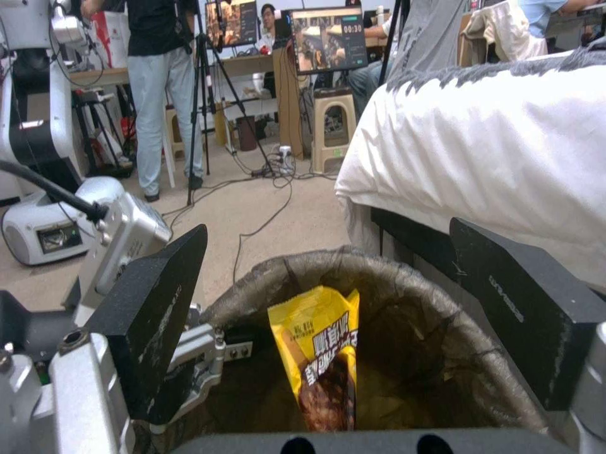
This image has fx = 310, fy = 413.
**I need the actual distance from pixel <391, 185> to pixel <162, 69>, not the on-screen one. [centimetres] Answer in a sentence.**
A straight line from pixel <391, 185> to pixel <162, 69> would be 182.3 centimetres long.

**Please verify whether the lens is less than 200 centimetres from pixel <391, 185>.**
yes

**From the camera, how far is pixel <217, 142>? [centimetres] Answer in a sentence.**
The camera is separated from pixel <217, 142> by 305.2 centimetres.

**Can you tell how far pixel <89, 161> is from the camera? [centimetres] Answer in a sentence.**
From the lens, pixel <89, 161> is about 251.4 centimetres away.

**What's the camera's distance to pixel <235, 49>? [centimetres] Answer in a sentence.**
Along the camera's viewing axis, pixel <235, 49> is 284.9 centimetres out.

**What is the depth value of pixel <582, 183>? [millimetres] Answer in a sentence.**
Along the camera's viewing axis, pixel <582, 183> is 401 millimetres out.

